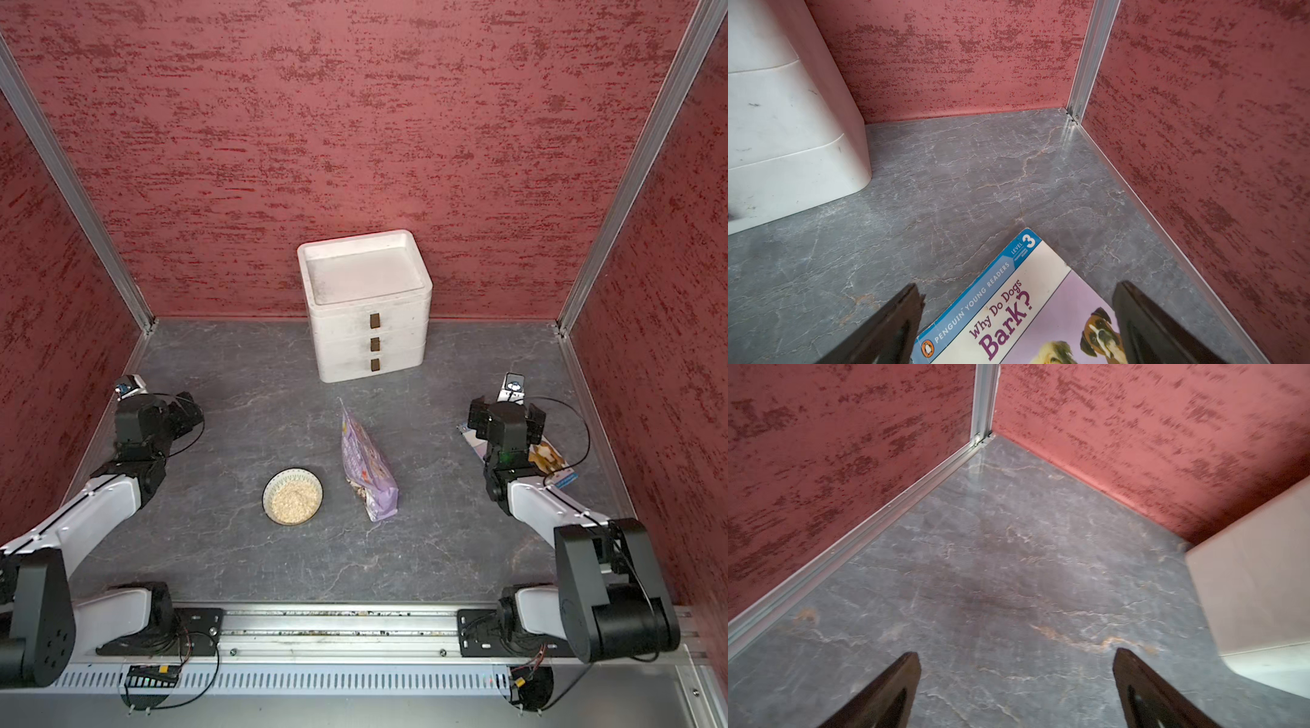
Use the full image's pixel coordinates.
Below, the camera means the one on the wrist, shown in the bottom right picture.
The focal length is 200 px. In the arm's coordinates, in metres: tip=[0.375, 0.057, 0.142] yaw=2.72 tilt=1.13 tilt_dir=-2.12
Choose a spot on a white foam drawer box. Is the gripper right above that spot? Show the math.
White foam drawer box: pixel (1247, 585)
Where the gripper would land: (979, 684)
Gap right in the picture ≈ 0.341 m
Gap up in the picture ≈ 0.109 m
Picture right, in the arm's axes = (cos(yaw), sin(yaw)) = (cos(2.72), sin(2.72)) = (-0.912, 0.409)
Picture up, in the arm's axes = (-sin(yaw), cos(yaw)) = (-0.409, -0.912)
Move = gap right × picture right + gap up × picture up = 0.341 × (-0.912, 0.409) + 0.109 × (-0.409, -0.912) = (-0.356, 0.040) m
New position = tip + move = (0.375, 0.057) + (-0.356, 0.040) = (0.019, 0.097) m
Length of the move = √((-0.356)² + 0.040²) = 0.358 m
Lined up (within 0.02 m)? 0.358 ≥ 0.02, so no
